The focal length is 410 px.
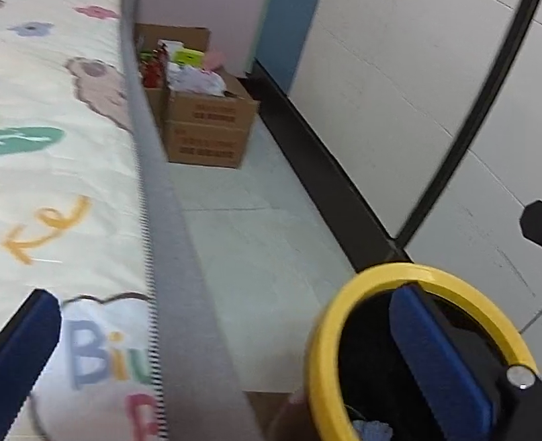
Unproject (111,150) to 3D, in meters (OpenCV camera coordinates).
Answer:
(-0.160, -0.068, 0.388)

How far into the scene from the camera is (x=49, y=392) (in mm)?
195

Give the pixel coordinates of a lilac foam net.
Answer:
(372, 438)

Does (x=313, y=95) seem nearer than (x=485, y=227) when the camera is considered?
No

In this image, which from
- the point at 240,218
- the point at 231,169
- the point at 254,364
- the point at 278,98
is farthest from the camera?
the point at 278,98

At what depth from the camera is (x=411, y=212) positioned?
990mm

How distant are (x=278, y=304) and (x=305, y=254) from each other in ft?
0.729

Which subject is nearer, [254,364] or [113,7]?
[113,7]

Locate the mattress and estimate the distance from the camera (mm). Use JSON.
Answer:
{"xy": [157, 189], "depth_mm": 396}

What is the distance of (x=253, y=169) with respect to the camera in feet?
4.735

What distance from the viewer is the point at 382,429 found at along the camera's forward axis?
487 millimetres

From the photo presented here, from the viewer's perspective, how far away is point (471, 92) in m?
0.788

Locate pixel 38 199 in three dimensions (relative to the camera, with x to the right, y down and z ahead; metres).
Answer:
(-0.189, -0.014, 0.300)

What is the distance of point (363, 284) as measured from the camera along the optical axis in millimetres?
390

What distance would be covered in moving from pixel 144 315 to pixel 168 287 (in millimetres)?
48

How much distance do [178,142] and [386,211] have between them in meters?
0.677

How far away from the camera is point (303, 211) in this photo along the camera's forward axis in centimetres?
135.7

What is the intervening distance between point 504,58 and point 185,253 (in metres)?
0.740

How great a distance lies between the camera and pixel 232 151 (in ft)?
4.481
